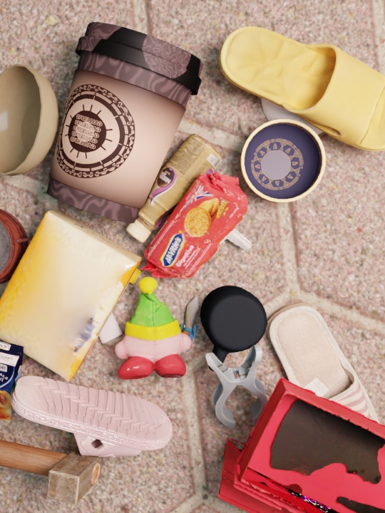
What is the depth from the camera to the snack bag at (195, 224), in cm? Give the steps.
Edges: (235, 176), (161, 277)
Real size parallel to the image plane ≈ 17.0 cm
Apparent size = √((235 − 161)² + (277 − 176)²) = 125 px
Focal length ≈ 650 px
Distance from the camera = focal length × real size / apparent size = 650 × 17.0 / 125 = 88.4 cm
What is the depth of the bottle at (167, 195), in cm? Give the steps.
Edges: (209, 143), (126, 231)
Real size parallel to the image plane ≈ 17.0 cm
Apparent size = √((209 − 126)² + (231 − 143)²) = 121 px
Distance from the camera = focal length × real size / apparent size = 650 × 17.0 / 121 = 91.3 cm
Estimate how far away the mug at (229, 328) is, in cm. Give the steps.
Edges: (215, 288), (248, 348)
Real size parallel to the image plane ≈ 9.5 cm
Apparent size = √((248 − 215)² + (348 − 288)²) = 68 px
Distance from the camera = focal length × real size / apparent size = 650 × 9.5 / 68 = 90.8 cm
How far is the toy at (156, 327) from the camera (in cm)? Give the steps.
Edges: (145, 276), (145, 377)
Real size parallel to the image plane ≈ 14.2 cm
Apparent size = 377 − 276 = 101 px
Distance from the camera = focal length × real size / apparent size = 650 × 14.2 / 101 = 91.4 cm
